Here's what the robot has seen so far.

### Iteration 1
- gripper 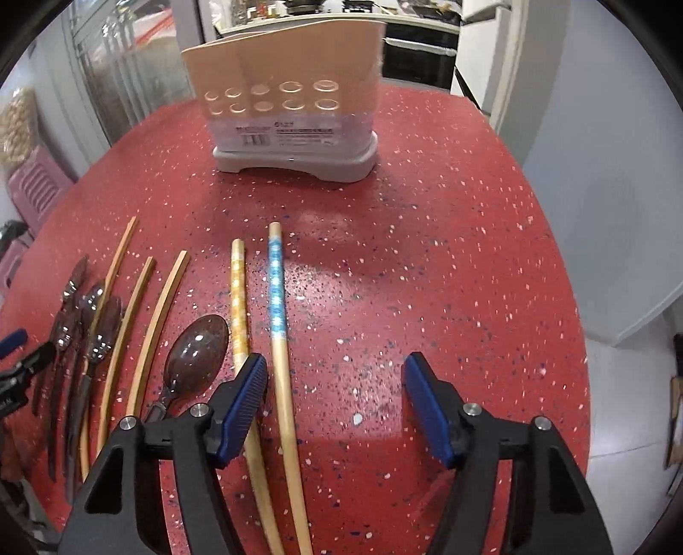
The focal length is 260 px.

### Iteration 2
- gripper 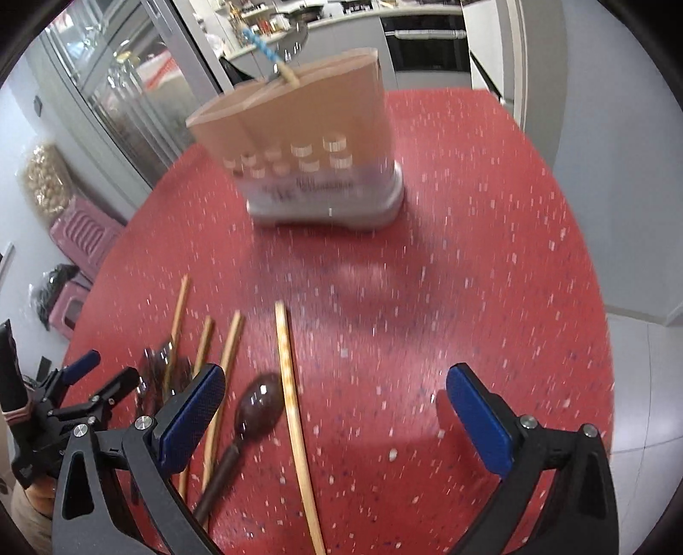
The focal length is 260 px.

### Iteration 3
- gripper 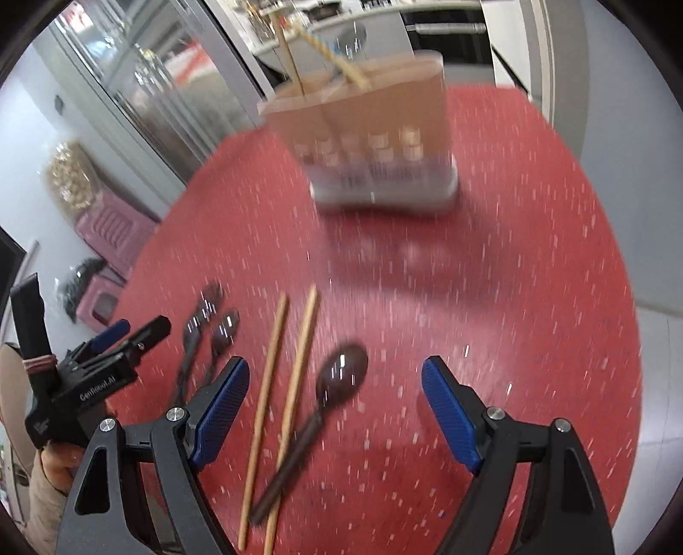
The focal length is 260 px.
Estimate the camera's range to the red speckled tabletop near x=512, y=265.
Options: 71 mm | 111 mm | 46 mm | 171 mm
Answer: 171 mm
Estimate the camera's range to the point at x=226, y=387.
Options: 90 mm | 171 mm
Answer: 90 mm
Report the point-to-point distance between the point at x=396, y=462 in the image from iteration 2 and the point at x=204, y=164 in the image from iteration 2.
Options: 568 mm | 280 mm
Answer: 568 mm
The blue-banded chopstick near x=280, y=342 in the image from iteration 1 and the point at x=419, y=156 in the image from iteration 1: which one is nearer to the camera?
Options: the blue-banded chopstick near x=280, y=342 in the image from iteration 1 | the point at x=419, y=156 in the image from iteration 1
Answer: the blue-banded chopstick near x=280, y=342 in the image from iteration 1
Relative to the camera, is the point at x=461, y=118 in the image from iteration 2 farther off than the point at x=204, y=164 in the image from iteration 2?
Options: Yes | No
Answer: No
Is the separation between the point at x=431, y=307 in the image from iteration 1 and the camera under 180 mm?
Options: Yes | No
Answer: Yes
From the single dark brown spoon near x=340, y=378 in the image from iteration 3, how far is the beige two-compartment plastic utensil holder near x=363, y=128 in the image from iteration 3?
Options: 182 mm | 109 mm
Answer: 182 mm
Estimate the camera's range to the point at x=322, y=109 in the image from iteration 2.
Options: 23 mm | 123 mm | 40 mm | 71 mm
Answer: 123 mm
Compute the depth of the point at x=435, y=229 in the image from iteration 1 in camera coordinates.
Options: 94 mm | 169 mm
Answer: 169 mm
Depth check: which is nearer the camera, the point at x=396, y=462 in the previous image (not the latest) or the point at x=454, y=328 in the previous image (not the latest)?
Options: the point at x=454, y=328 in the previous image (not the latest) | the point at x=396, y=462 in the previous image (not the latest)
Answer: the point at x=396, y=462 in the previous image (not the latest)
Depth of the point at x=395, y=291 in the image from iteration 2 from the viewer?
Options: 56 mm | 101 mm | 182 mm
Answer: 182 mm
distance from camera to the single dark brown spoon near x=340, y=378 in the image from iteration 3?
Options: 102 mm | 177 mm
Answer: 177 mm
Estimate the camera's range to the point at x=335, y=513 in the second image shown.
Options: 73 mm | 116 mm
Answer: 116 mm
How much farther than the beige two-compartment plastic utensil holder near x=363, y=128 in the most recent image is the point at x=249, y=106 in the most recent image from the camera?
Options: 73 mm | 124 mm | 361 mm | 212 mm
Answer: 361 mm
